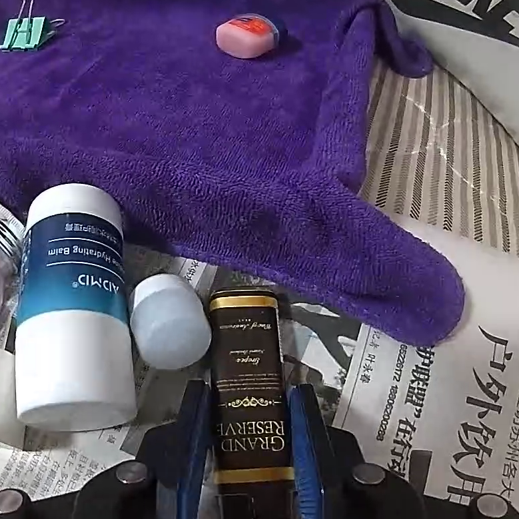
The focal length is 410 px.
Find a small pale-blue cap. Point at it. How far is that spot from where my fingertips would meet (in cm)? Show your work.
Where the fingertips would meet: at (253, 404), depth ≈ 12.9 cm
Small pale-blue cap: at (170, 321), depth ≈ 11.4 cm
Ahead = object depth - fingertip depth = 11.4 - 12.9 = -1.5 cm
Right of the fingertips ≈ -2.3 cm
Down from the fingertips ≈ -2.8 cm
Total distance = √(ahead² + right² + down²) = √((-1.5)² + (-2.3)² + (-2.8)²) = 3.9 cm
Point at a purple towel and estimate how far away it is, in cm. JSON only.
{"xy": [120, 117], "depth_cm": 18.6}
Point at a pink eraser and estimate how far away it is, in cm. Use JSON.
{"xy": [248, 35], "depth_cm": 20.3}
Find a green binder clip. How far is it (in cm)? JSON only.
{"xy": [27, 31], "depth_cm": 22.4}
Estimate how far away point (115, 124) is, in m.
0.183
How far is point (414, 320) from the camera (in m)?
0.127
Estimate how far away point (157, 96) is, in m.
0.195
